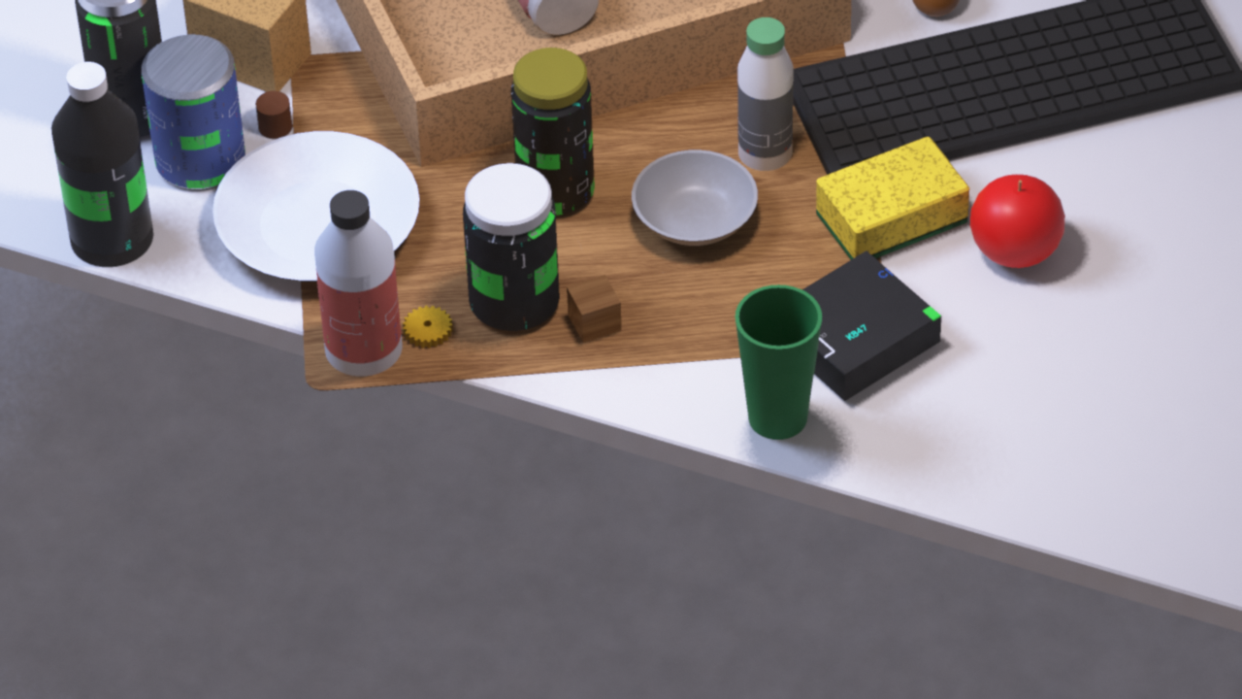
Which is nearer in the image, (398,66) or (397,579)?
(398,66)

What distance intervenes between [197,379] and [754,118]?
3.977 ft

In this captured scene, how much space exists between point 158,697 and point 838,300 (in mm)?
1142

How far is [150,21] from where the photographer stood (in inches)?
135.73

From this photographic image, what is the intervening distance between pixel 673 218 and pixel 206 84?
0.387 metres

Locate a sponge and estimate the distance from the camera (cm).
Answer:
(893,200), 340.7 cm

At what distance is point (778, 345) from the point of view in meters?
3.287

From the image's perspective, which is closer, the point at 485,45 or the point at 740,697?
the point at 485,45

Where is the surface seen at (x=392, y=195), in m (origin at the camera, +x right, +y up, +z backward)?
(-0.184, 0.124, -3.461)

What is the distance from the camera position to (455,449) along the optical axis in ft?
14.542

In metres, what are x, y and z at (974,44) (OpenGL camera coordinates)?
(0.292, 0.252, -3.561)

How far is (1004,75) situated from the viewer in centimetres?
353.2

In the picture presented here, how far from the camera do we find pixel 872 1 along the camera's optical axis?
3.619 meters

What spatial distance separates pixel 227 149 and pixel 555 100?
288mm

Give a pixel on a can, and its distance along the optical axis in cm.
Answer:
(193, 111), 341.9 cm

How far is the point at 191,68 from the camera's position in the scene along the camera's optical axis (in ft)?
11.241

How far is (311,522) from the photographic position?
14.342ft

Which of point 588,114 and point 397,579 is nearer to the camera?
point 588,114

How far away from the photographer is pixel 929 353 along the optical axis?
3353mm
